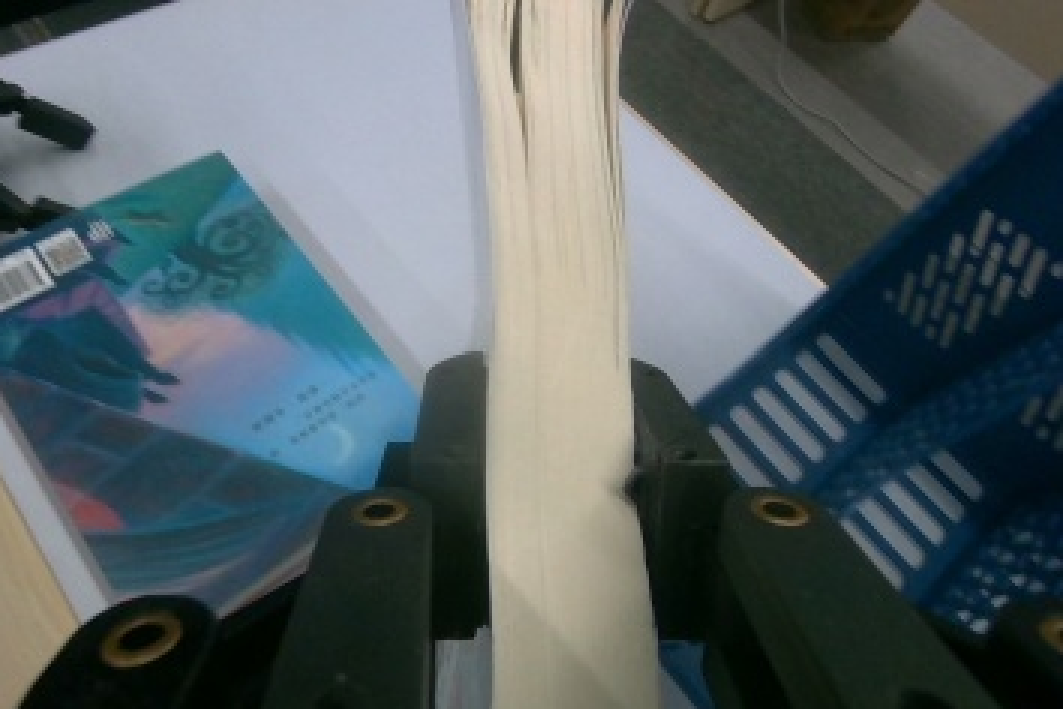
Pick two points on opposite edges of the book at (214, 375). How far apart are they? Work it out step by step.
Physical span ≈ 16.8 cm
Opposite edges: (40, 466), (347, 307)
Span in the image = √((347 - 40)² + (466 - 307)²) = 346 px
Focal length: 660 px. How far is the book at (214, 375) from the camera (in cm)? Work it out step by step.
Depth = focal length × physical span / span in the image = 660 × 16.8 / 346 = 32.0 cm
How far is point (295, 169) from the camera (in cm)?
46.4
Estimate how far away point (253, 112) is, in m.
0.483
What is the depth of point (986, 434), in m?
0.407
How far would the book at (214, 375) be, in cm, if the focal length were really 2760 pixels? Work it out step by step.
Depth = focal length × physical span / span in the image = 2760 × 16.8 / 346 = 134.0 cm
